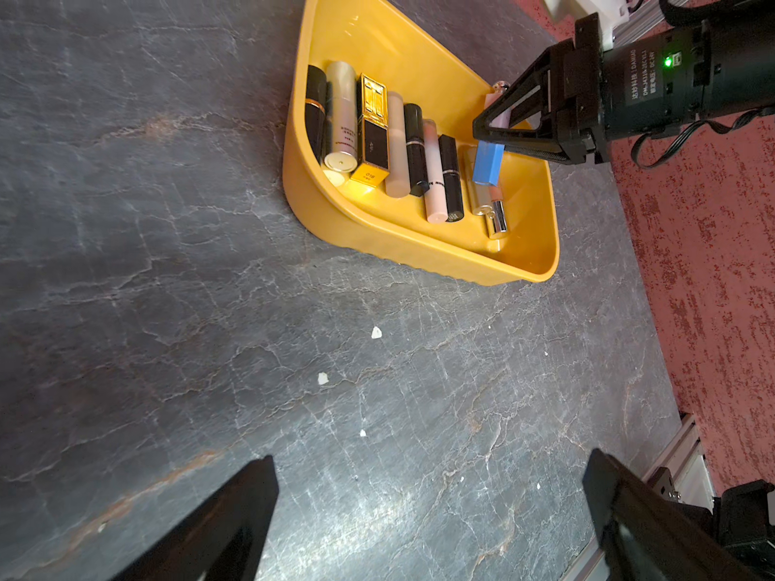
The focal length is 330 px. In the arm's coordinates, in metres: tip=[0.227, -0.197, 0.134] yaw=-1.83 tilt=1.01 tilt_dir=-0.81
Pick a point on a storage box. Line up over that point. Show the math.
Storage box: at (362, 33)
Where the gripper would land: (290, 442)
Error right in the image ~ 0.000 m
Error up in the image ~ 0.261 m
Image right, in the arm's axes = (cos(yaw), sin(yaw)) = (cos(-1.83), sin(-1.83)) = (-0.256, -0.967)
Image up, in the arm's axes = (-sin(yaw), cos(yaw)) = (0.967, -0.256)
Move = error right * image right + error up * image up = 0.000 * (-0.256, -0.967) + 0.261 * (0.967, -0.256) = (0.252, -0.067) m
New position = tip + move = (0.227, -0.197) + (0.252, -0.067) = (0.479, -0.264) m
Length of the move = sqrt(0.252**2 + (-0.067)**2) = 0.261 m
Already lined up (within 0.02 m)? 0.261 >= 0.02, so no
